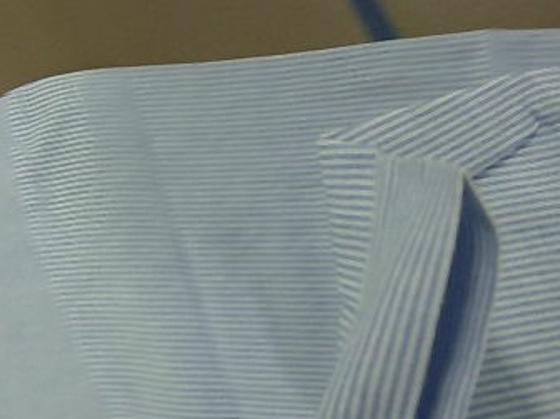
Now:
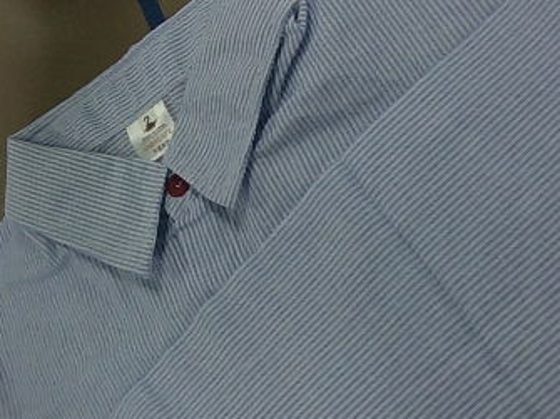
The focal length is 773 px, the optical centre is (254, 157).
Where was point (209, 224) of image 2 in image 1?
out of view
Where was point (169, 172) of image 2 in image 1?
out of view
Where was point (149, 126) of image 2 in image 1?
out of view
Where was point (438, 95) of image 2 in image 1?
out of view
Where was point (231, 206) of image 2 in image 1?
out of view
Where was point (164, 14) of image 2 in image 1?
out of view
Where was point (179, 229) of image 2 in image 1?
out of view
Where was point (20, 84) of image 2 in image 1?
out of view
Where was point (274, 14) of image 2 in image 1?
out of view
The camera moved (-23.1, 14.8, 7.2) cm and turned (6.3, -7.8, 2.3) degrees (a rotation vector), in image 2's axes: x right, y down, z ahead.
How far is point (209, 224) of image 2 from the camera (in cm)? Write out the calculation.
Same point in image 1: out of view, so can't triangulate
Depth by eye ≈ 35.6 cm
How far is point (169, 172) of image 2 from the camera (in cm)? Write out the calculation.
Same point in image 1: out of view, so can't triangulate
Depth by eye ≈ 37.2 cm
